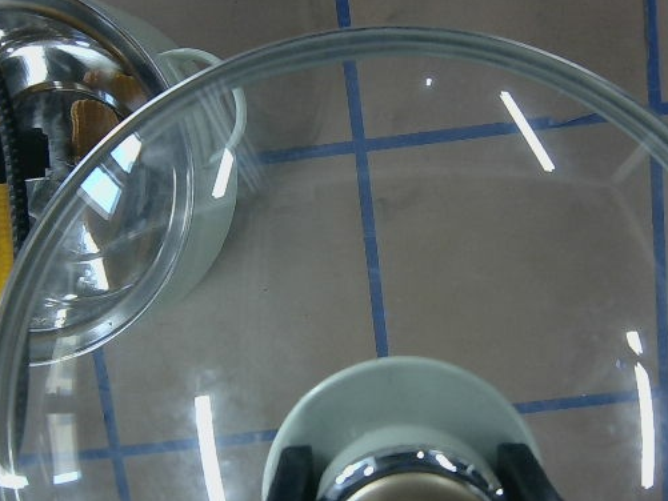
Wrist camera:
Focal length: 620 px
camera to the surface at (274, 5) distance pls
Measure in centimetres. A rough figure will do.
Roughly 48 cm

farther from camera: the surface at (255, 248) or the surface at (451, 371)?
The surface at (255, 248)

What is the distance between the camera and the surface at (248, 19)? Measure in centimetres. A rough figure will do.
Roughly 48 cm

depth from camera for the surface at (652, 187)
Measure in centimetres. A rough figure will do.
Roughly 48 cm

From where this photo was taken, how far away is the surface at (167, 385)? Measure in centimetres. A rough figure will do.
Roughly 46 cm

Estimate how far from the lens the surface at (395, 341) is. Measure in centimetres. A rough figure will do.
Roughly 52 cm

